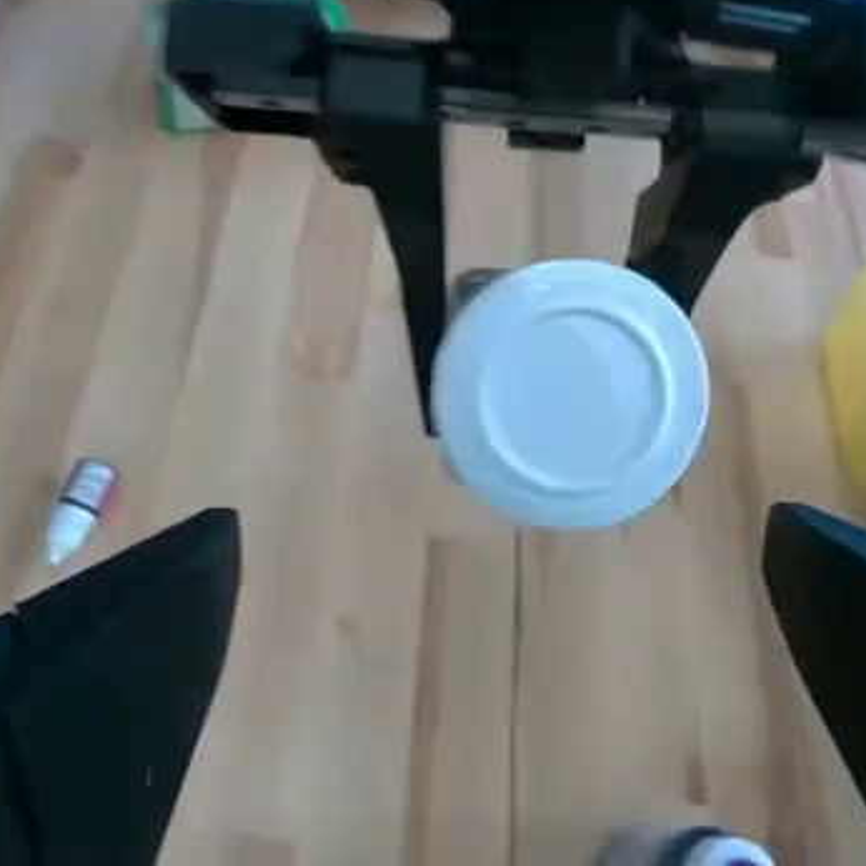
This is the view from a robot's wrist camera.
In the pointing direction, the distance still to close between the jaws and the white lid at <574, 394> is 3 cm.
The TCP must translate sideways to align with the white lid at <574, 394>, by 1 cm right.
